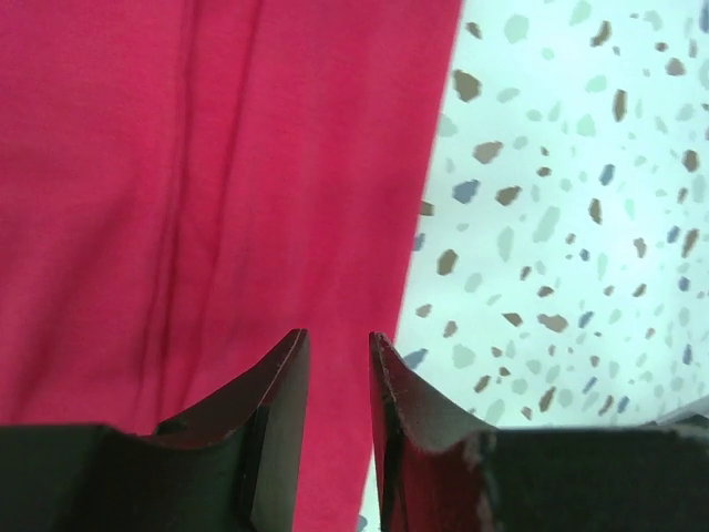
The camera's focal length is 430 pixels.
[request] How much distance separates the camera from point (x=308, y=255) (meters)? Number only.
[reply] 0.206
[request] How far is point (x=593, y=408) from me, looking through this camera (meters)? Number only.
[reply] 0.342
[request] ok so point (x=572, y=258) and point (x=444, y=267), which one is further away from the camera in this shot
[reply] point (x=572, y=258)
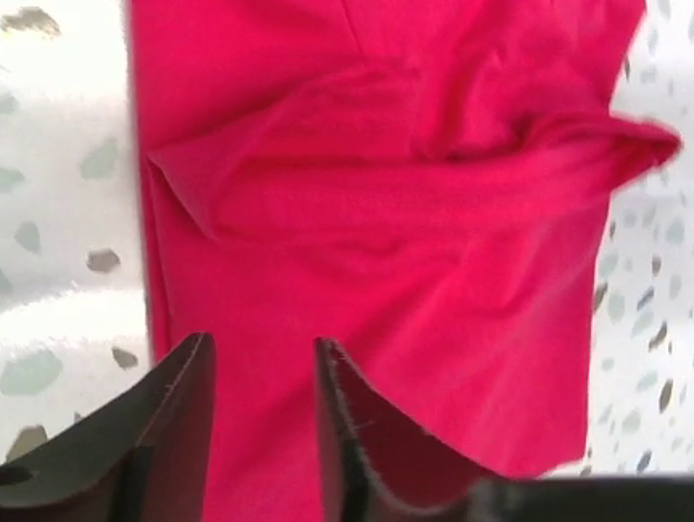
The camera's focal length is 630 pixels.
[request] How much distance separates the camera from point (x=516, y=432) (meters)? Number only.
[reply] 0.315
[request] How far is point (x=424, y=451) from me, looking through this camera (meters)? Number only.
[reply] 0.083
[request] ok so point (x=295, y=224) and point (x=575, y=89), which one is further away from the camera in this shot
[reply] point (x=575, y=89)
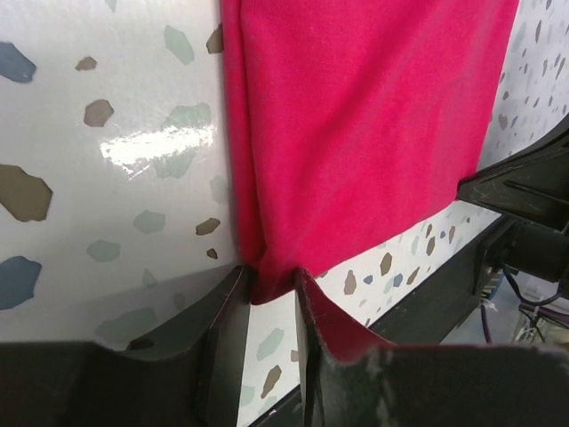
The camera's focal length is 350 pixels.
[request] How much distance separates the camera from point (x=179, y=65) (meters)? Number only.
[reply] 0.105
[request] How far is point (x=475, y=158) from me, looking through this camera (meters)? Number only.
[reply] 0.267
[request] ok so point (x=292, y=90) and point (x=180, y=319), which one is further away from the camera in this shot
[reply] point (x=292, y=90)
